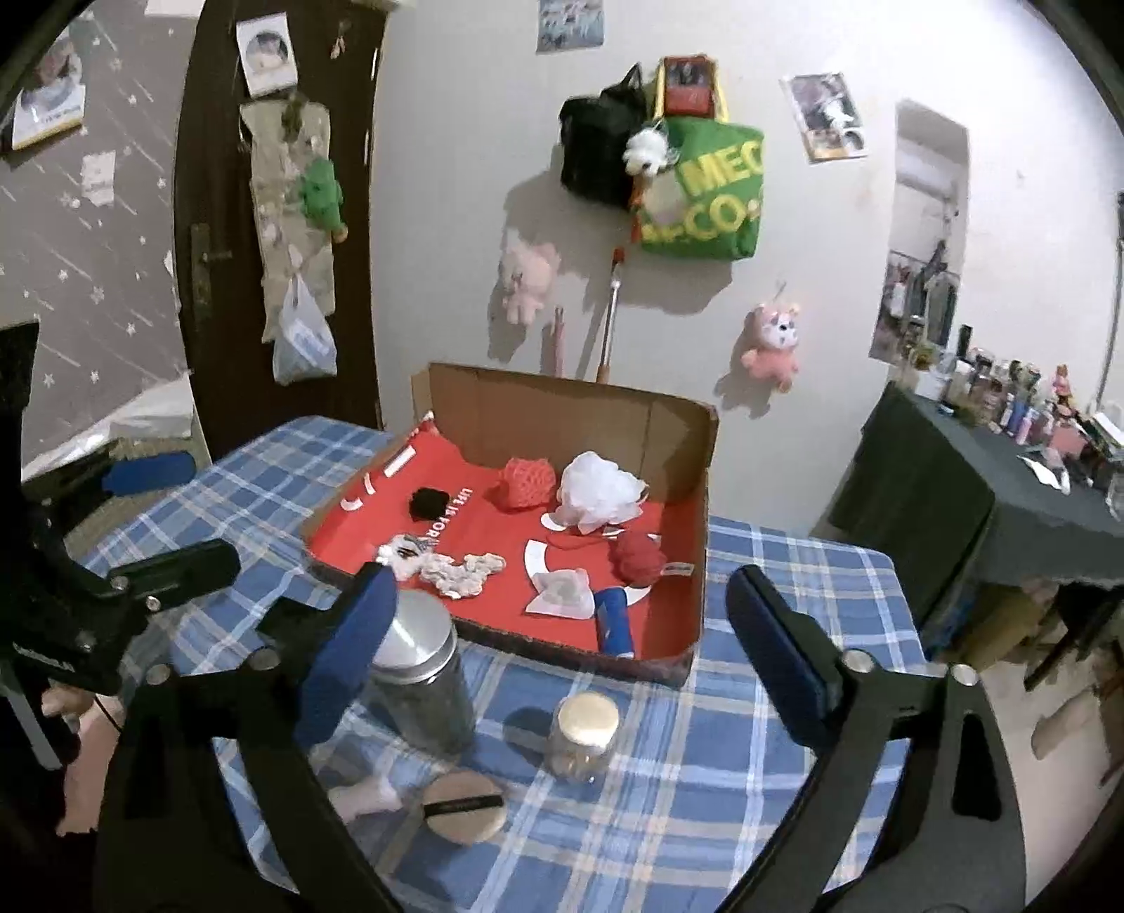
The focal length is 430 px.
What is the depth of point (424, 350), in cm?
155.5
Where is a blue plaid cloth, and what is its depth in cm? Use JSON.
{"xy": [708, 772], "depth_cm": 23.3}
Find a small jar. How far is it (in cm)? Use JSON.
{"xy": [587, 720], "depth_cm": 21.1}
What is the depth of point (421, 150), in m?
1.195
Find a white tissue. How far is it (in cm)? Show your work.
Pixel: (598, 492)
Endpoints: (561, 480), (635, 517)
Apparent size = sqrt((635 - 561)**2 + (517 - 480)**2) = 83 px
True size ~ 9.0 cm
Depth = focal length * true size / apparent size = 430 * 9.0 / 83 = 46.6 cm
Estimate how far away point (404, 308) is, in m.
1.499
